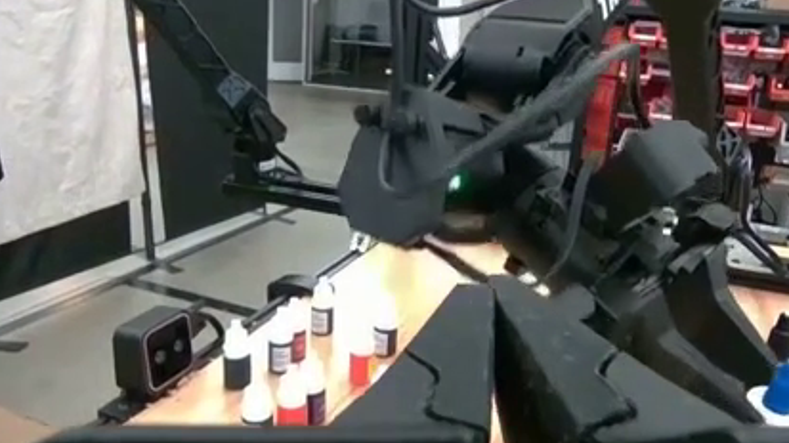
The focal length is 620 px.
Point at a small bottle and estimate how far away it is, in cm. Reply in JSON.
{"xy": [237, 344], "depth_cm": 43.1}
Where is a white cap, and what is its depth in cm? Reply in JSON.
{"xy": [258, 401], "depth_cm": 36.9}
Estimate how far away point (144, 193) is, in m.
2.615
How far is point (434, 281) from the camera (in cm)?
64.7
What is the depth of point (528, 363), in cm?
7.8
